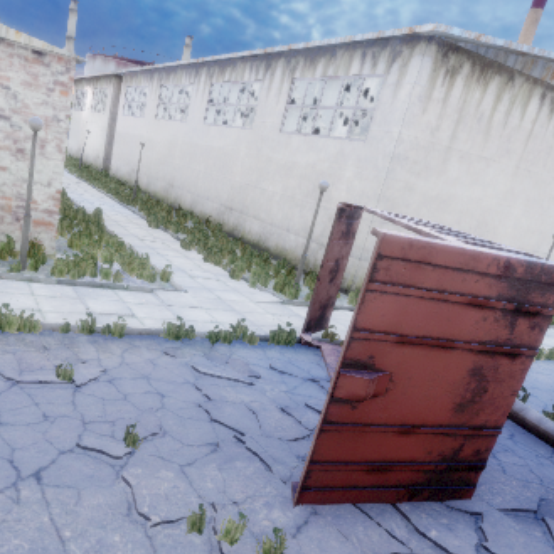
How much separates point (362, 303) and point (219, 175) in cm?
2363

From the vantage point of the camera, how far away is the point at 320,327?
13299 mm

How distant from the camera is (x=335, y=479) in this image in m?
6.00

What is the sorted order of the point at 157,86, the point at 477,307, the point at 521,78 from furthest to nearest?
the point at 157,86 > the point at 521,78 > the point at 477,307

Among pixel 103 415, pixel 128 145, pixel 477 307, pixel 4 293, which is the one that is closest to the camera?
pixel 477 307

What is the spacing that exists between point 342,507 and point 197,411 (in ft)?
8.30

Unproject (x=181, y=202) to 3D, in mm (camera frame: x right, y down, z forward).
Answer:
(-5784, -4187, 32022)

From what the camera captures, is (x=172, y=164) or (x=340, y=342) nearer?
(x=340, y=342)

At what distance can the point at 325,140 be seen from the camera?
21.3 metres

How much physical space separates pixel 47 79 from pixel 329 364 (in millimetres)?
9869

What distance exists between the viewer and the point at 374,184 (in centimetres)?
1881

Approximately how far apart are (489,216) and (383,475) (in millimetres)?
16983

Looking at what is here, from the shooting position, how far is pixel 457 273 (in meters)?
5.86

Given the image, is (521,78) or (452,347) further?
(521,78)

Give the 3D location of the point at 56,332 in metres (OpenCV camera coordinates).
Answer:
(-3.96, 0.99, 9.15)

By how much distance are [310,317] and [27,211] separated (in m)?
6.99

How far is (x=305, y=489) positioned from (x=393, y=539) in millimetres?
1071

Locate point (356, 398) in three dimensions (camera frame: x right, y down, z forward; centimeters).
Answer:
(78, 126, 556)

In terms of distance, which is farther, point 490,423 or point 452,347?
point 490,423

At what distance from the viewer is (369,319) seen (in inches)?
219

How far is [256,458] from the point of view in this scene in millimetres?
6596

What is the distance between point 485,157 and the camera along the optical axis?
20.5 meters

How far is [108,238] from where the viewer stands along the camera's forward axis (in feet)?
57.8
